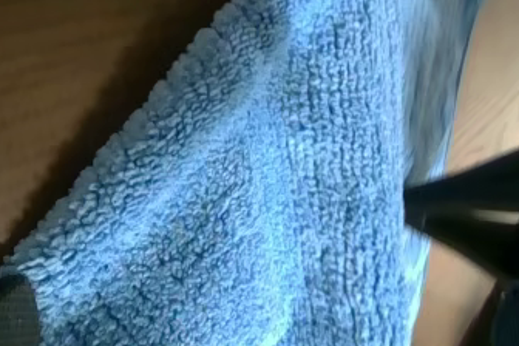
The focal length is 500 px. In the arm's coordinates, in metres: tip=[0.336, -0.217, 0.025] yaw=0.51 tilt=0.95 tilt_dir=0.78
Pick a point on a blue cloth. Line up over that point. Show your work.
Blue cloth: at (220, 263)
Where the gripper would land: (139, 253)
Gap right in the image ~ 0.025 m
Gap up in the image ~ -0.011 m
Image right, in the arm's axes = (cos(yaw), sin(yaw)) = (cos(0.51), sin(0.51)) = (0.873, 0.488)
Image up, in the arm's axes = (-sin(yaw), cos(yaw)) = (-0.488, 0.873)
Move = gap right * image right + gap up * image up = 0.025 * (0.873, 0.488) + (-0.011) * (-0.488, 0.873) = (0.027, 0.003) m
Goal = tip + move = (0.336, -0.217) + (0.027, 0.003) = (0.363, -0.214) m
Distance to move = sqrt(0.027**2 + 0.003**2) = 0.027 m
Lined up before moving (within 0.02 m)? 0.027 >= 0.02, so no
